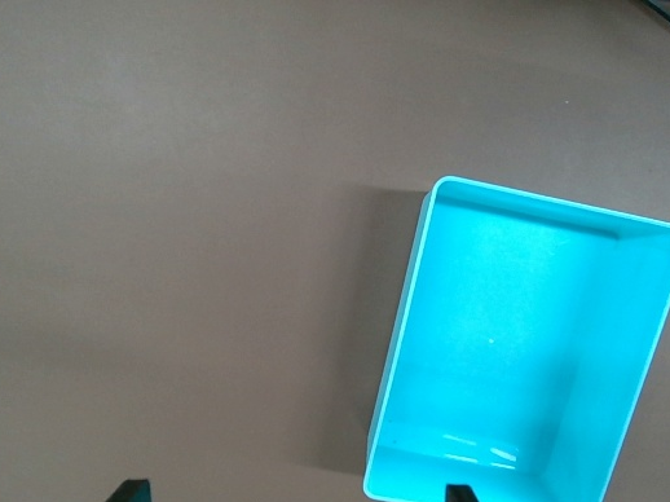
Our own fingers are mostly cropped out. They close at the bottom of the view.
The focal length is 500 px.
I need to know whether the turquoise bin at (404, 312) is less than 0.7 m from the hand's fingertips. (yes/no)
Yes.
